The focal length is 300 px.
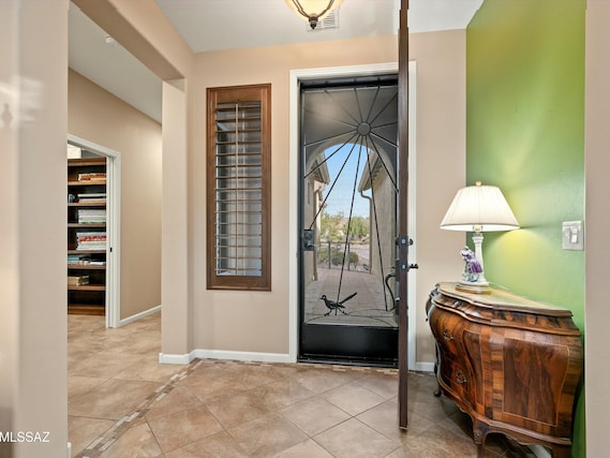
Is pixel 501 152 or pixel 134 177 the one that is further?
pixel 134 177

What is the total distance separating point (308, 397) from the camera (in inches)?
83.8

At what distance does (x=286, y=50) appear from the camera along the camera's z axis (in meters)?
2.72

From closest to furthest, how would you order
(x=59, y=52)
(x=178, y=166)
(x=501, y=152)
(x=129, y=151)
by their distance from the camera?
(x=59, y=52) < (x=501, y=152) < (x=178, y=166) < (x=129, y=151)

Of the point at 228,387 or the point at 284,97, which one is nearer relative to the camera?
the point at 228,387

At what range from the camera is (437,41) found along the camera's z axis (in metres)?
2.57

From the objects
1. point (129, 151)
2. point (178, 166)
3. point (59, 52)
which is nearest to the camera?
point (59, 52)

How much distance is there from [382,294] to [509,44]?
2028 millimetres

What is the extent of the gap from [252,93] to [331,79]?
2.44 feet

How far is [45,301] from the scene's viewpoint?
133 cm

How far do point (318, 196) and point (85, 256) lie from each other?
3838mm

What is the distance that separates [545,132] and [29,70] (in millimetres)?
2462

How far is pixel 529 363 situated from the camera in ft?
4.49

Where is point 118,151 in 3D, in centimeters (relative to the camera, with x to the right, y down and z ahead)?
(-245, -101, 387)

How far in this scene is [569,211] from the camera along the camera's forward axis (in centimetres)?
140

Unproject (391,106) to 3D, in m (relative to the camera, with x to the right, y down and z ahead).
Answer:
(0.78, -1.10, 2.72)

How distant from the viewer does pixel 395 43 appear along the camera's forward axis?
2595 millimetres

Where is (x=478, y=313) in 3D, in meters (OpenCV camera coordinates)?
(0.86, 0.42, 1.49)

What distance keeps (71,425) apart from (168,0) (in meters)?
2.94

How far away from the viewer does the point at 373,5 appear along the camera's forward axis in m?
2.26

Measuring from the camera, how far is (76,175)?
4.47 meters

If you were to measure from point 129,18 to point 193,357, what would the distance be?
2701mm

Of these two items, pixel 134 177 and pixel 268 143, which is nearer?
pixel 268 143
